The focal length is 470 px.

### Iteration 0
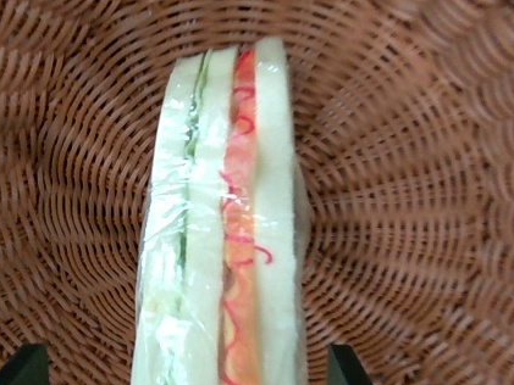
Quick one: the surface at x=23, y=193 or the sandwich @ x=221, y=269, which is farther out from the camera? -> The surface at x=23, y=193
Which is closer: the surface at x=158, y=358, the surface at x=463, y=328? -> The surface at x=158, y=358

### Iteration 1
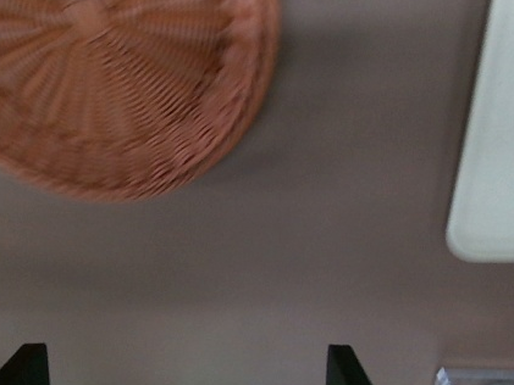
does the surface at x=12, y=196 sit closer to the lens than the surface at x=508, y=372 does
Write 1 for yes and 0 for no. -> 1
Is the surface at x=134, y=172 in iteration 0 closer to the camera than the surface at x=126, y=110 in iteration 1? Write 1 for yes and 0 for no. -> 1
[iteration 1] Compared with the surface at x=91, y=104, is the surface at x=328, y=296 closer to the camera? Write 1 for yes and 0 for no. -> 0
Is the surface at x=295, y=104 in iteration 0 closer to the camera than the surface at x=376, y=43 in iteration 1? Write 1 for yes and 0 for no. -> 1
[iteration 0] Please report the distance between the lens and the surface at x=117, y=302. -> Approximately 25.8 cm
